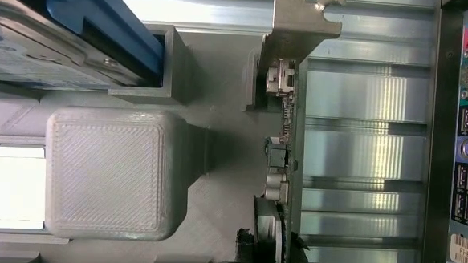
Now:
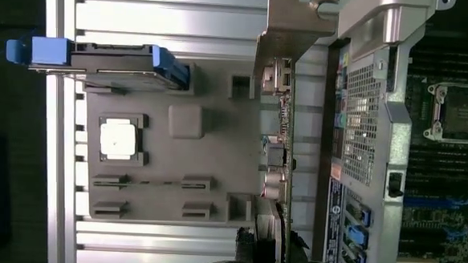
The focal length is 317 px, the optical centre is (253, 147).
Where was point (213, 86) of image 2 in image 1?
[215, 83]
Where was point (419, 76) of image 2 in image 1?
out of view
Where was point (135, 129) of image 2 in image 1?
[54, 168]
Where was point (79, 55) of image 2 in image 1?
out of view
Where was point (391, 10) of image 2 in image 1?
out of view
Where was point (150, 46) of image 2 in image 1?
out of view
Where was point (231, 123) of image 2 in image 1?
[248, 157]
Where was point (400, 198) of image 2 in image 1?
out of view
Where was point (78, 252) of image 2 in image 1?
out of view
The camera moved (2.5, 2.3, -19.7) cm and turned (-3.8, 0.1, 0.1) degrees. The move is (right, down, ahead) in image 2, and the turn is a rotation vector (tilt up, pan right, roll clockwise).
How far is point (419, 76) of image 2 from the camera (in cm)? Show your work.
In image 1: out of view, so can't triangulate
Depth by eye: about 39.0 cm
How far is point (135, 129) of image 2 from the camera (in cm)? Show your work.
In image 1: (54, 168)
Lens distortion: small
Without the rotation = (54, 168) rotated by (3.8, -0.1, -0.1) degrees = (54, 147)
Parallax in x = 54 - 135 = -81 px
Pixels from centre = 54 - 253 = -199 px
Depth = (focal length * move right - pixels from centre * move ahead) / parallax = (317 * 2.5 - (-199) * (-19.7)) / (-81) = (792.5 - 3920.3) / (-81) = -3127.8 / (-81) = 38.6 cm
